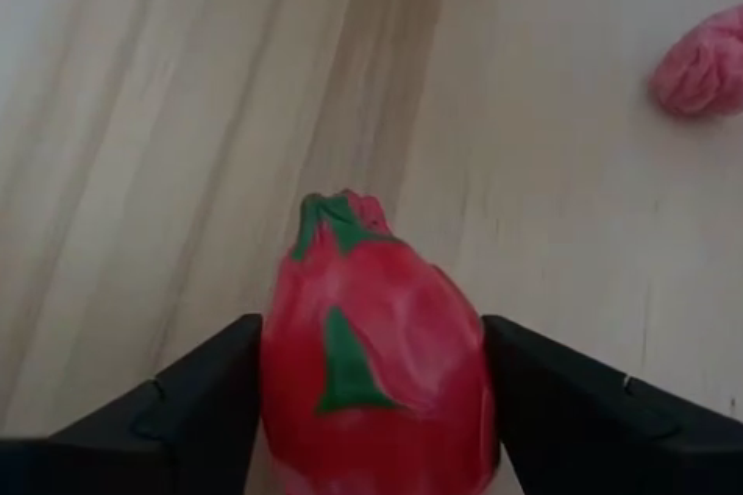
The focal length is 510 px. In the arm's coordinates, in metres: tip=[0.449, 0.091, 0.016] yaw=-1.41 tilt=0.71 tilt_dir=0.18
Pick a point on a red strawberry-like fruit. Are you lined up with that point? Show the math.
Red strawberry-like fruit: pixel (373, 370)
Where the gripper would land if lowered straight down: (373, 342)
Offset right in the image ≈ -0.002 m
Offset up in the image ≈ -0.010 m
Image right, in the arm's axes = (cos(yaw), sin(yaw)) = (cos(-1.41), sin(-1.41)) = (0.160, -0.987)
Image up, in the arm's axes = (-sin(yaw), cos(yaw)) = (0.987, 0.160)
Move = offset right × image right + offset up × image up = -0.002 × (0.160, -0.987) + (-0.010) × (0.987, 0.160) = (-0.010, 0.000) m
New position = tip + move = (0.449, 0.091) + (-0.010, 0.000) = (0.439, 0.091) m
Distance to move = √((-0.010)² + 0.000²) = 0.010 m
Lined up (within 0.02 m)? 0.010 < 0.02, so yes
